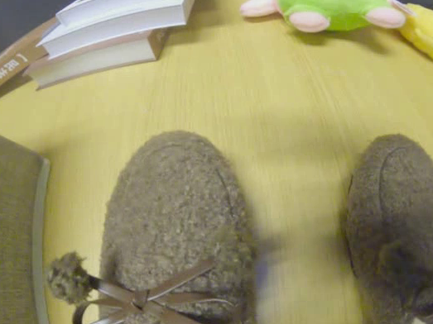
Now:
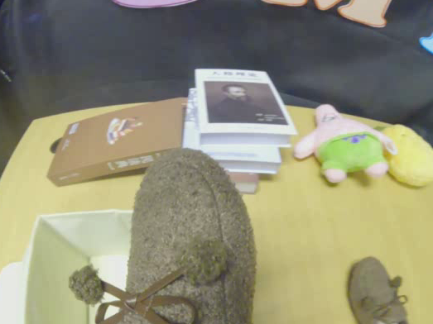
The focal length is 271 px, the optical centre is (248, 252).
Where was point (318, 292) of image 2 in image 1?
[259, 227]
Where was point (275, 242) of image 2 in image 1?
[173, 126]
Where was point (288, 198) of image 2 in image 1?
[220, 60]
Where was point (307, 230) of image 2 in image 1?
[250, 101]
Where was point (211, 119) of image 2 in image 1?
out of view
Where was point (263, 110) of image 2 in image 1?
out of view
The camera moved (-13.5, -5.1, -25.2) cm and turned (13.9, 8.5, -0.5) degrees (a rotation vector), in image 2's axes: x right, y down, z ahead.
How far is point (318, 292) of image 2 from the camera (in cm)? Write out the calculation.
Match in image 1: (259, 227)
Lens distortion: too large to triangulate
Depth ≈ 43.4 cm
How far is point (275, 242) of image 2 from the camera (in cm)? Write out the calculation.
Match in image 1: (173, 126)
Lens distortion: too large to triangulate
Depth ≈ 45.7 cm
